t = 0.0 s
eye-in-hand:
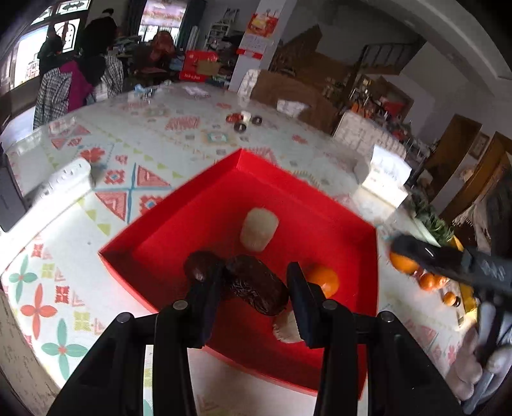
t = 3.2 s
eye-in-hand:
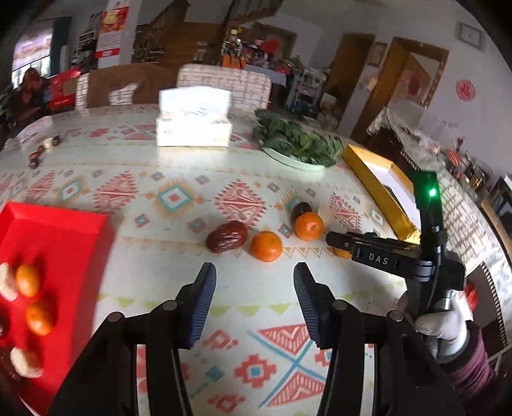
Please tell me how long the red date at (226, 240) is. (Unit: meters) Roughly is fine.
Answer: 0.05 meters
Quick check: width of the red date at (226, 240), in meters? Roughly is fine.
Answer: 0.03 meters
